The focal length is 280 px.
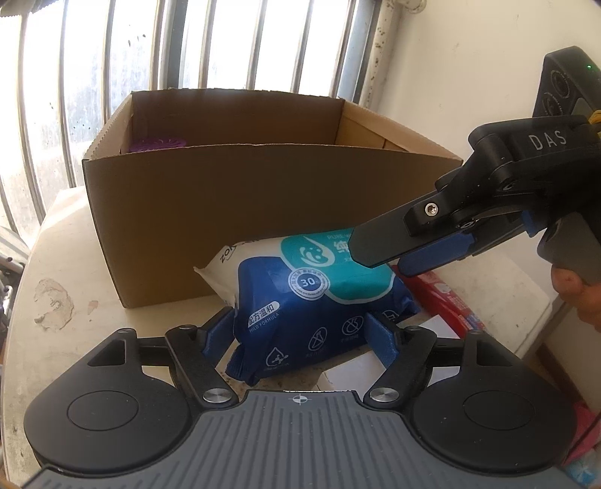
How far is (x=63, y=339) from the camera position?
14.1 centimetres

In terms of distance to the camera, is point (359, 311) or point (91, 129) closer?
point (359, 311)

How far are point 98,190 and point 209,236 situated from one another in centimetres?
7.5

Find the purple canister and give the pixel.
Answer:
(157,145)

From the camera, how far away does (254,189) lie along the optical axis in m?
0.160

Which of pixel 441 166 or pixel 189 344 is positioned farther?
pixel 441 166

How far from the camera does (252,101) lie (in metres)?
0.327

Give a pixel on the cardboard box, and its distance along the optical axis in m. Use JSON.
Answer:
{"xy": [233, 196], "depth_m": 0.157}

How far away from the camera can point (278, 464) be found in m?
0.041

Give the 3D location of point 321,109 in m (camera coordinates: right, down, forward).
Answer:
(0.041, -0.211, 0.367)

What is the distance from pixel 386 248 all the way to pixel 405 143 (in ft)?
0.711

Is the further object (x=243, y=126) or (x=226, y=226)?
(x=243, y=126)

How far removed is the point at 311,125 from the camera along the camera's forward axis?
37.9cm

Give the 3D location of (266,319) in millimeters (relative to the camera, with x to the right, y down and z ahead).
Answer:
(-13, 32, 131)

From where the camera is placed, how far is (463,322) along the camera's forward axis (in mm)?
185

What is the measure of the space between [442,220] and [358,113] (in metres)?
0.303

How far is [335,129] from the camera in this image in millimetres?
395

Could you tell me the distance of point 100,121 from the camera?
1.634 feet

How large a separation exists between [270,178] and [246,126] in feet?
0.769
